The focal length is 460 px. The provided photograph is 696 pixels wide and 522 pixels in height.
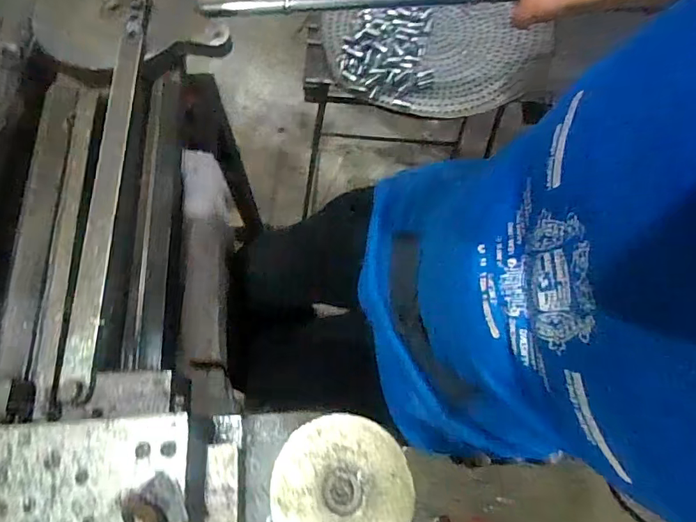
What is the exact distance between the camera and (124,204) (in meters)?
0.45

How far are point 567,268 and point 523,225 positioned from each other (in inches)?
2.52

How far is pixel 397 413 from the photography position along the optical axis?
1.880 ft

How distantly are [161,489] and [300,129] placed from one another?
4.538 feet

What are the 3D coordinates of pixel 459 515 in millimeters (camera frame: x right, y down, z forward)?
(267, 613, 1176)

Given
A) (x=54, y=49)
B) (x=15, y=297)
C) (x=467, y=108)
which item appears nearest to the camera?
(x=15, y=297)

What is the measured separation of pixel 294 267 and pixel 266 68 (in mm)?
1119

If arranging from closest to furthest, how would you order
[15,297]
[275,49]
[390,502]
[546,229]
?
[546,229] → [390,502] → [15,297] → [275,49]

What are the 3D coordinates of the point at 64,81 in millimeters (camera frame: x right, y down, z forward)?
(-326, -206, 498)

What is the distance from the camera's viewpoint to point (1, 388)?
379mm

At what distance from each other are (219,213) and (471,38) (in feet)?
1.67

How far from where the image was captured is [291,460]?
34.0 centimetres

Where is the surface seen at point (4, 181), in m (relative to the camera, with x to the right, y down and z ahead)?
(-0.398, -0.092, 0.506)

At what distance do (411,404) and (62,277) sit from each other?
40.0 cm

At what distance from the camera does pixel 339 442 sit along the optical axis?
346mm

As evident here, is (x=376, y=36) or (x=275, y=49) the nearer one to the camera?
(x=376, y=36)

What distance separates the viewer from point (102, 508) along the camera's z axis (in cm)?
29.9

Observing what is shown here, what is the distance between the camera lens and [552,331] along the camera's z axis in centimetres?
30.4

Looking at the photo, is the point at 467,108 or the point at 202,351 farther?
the point at 467,108

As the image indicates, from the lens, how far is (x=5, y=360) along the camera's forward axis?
39.2 cm

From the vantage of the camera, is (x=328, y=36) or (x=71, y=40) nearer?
(x=71, y=40)

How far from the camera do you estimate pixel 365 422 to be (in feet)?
1.15

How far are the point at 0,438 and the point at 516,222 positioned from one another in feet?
1.30
